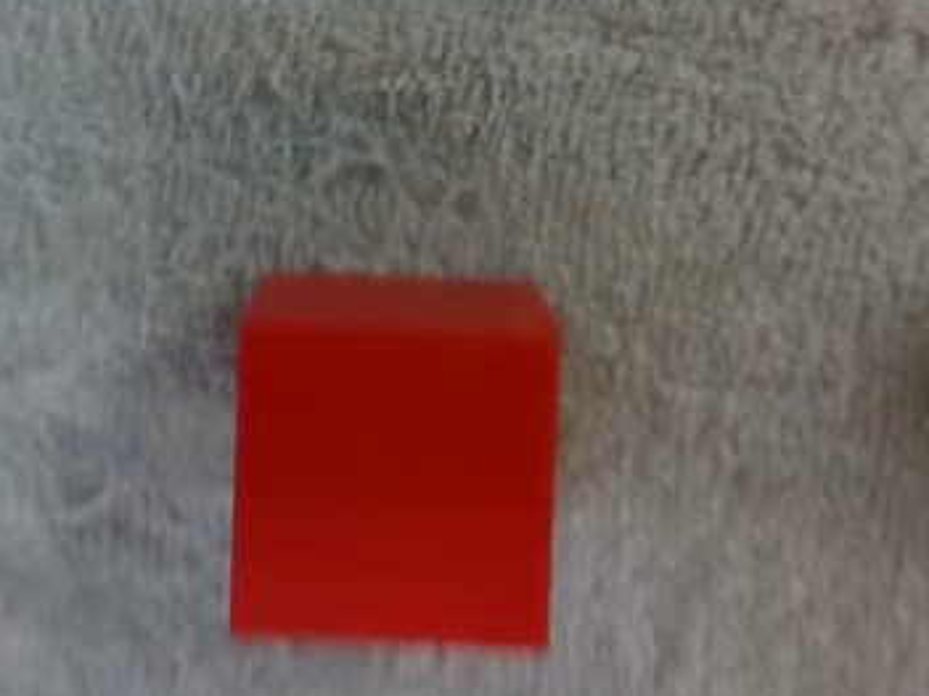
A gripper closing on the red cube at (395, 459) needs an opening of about 1.5 inches.
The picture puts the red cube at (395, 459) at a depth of 7.7 inches.
